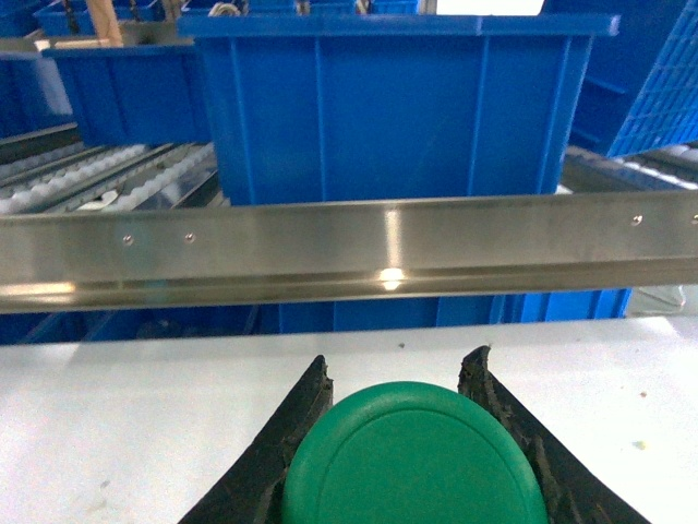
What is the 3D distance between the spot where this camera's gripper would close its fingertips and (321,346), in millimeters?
394

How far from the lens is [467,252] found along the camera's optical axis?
39.6cm

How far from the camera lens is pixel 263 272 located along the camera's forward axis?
1.312 feet

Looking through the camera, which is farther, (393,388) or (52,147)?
(52,147)

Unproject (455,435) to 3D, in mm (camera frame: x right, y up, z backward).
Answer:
(15, -25, -66)

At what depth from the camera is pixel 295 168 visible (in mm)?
385

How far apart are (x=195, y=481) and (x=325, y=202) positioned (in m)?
0.26

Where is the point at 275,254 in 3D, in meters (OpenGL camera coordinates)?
(-0.072, 0.014, -0.390)

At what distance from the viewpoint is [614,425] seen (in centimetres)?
40.2

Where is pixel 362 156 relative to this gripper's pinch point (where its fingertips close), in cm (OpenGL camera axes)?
(-0.4, 12.2, -28.1)

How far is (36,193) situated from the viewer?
57.8cm

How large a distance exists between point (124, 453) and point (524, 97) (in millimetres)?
456

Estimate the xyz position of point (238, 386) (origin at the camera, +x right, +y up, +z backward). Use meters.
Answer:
(-0.119, -0.116, -0.441)

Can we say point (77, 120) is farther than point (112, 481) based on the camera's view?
Yes

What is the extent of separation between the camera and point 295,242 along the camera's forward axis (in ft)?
1.26

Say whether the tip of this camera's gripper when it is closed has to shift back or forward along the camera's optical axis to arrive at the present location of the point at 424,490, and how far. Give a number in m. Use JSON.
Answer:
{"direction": "back", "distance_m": 0.037}

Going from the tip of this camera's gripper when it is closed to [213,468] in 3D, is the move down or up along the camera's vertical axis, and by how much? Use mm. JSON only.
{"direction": "down", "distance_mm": 143}

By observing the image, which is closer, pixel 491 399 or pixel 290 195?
pixel 491 399

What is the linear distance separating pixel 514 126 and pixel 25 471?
19.93 inches

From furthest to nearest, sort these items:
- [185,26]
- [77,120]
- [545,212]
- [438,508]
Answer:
[77,120]
[545,212]
[185,26]
[438,508]

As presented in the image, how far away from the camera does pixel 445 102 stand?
1.187 feet

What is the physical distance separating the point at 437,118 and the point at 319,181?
0.376 ft

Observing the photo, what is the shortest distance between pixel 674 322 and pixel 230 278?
0.50m

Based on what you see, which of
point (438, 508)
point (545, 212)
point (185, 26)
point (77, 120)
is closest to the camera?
point (438, 508)

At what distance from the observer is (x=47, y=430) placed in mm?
404

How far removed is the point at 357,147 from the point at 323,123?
0.04 meters

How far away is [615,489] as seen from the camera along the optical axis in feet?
1.16
